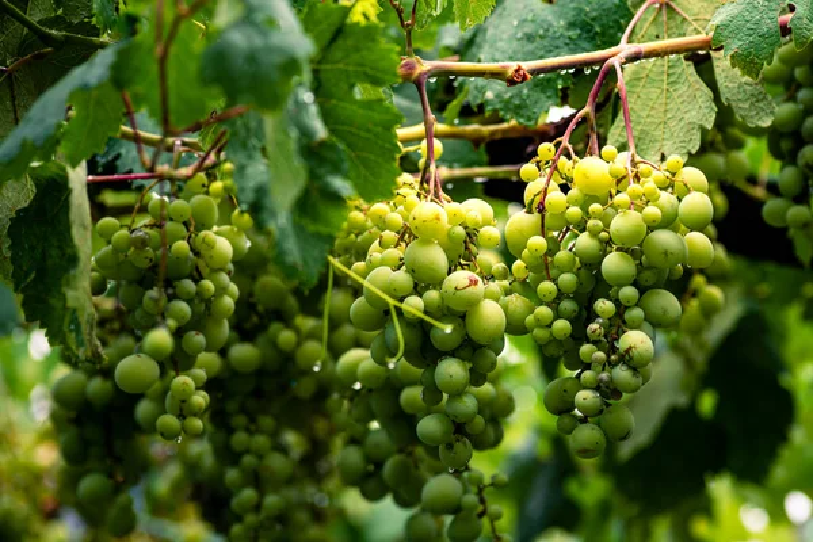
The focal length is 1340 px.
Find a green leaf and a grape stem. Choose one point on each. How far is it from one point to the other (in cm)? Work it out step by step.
Green leaf: at (57, 260), depth ≈ 56.2 cm
Grape stem: at (386, 297), depth ≈ 53.6 cm
Gap in the image plane ≈ 14.0 cm
Depth gap = 56.2 − 53.6 = 2.6 cm
Straight-line distance = √(gap in the image plane² + depth gap²) = √(14.0² + 2.6²) = 14.2 cm
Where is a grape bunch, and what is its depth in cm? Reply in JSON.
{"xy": [426, 357], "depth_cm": 55.6}
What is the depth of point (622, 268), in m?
0.531
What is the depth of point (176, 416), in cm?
60.7
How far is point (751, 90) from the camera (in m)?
0.673
